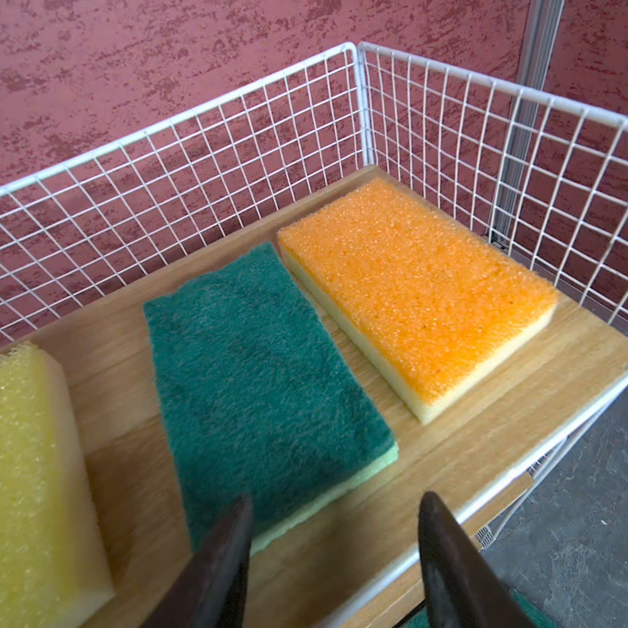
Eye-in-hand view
Prompt: Express, in the camera's frame, the shift needed to bring the green sponge at pixel (x=277, y=428) to the location of the cream underside at pixel (x=424, y=411): left/right, up/down, forward/back.
A. right: 5.1 centimetres, up: 0.4 centimetres, forward: 0.5 centimetres
B. left: 5.1 centimetres, up: 0.4 centimetres, forward: 0.5 centimetres
Response: A

Prompt: Which way should the gripper move sideways to line up with the orange sponge at pixel (x=438, y=306), left or right?
A. right
B. left
Response: A

Prompt: Does the cream underside need to move down or up in the image so that it reaches the orange sponge at pixel (x=438, y=306)?
A. up
B. down
Response: A

